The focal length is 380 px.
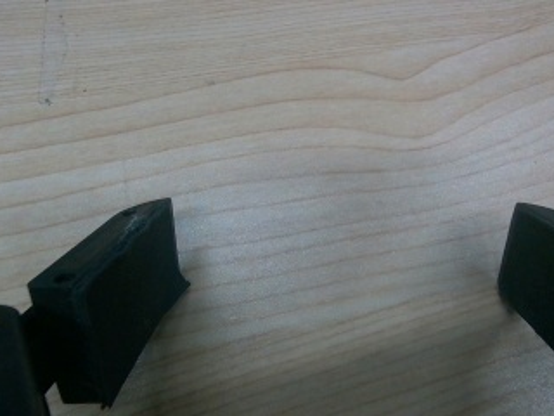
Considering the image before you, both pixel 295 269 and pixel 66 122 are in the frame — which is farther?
pixel 66 122

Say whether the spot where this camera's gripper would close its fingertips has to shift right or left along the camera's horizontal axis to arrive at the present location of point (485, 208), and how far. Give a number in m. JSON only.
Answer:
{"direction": "right", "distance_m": 0.043}

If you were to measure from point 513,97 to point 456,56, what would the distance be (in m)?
0.025

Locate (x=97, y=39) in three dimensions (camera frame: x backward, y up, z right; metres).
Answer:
(-0.145, 0.063, -0.067)

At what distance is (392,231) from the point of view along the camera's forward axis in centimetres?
10.4

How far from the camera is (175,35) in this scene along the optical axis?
0.144 m

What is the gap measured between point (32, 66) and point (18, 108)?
1.9 centimetres

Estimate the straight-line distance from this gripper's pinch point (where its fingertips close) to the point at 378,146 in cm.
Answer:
3.1

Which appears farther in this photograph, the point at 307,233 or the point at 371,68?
the point at 371,68

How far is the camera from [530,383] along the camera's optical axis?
0.277ft

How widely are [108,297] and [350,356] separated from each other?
0.186ft

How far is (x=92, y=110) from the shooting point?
13.0 cm

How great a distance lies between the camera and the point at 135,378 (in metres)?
0.092

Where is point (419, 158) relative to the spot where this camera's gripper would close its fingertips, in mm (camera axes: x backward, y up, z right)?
(-1, 23, 26)

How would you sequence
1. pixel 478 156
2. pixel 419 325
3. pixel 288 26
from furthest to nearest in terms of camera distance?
pixel 288 26
pixel 478 156
pixel 419 325

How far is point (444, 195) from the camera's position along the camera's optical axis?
0.108 meters

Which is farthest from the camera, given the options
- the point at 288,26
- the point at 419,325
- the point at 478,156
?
the point at 288,26

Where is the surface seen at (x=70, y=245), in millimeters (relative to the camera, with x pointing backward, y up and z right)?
(-109, -10, -57)

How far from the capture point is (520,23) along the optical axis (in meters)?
0.137

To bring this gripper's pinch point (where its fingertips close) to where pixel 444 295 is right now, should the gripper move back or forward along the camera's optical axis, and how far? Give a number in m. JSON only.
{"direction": "back", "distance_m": 0.017}

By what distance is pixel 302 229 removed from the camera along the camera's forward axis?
10.6 centimetres

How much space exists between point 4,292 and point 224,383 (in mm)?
64

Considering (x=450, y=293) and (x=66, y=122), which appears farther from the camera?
(x=66, y=122)

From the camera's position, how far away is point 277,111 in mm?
125

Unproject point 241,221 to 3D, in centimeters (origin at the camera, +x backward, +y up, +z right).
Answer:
(-10.9, -0.4, -1.0)

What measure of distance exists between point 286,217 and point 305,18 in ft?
0.278

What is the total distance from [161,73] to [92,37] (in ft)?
0.114
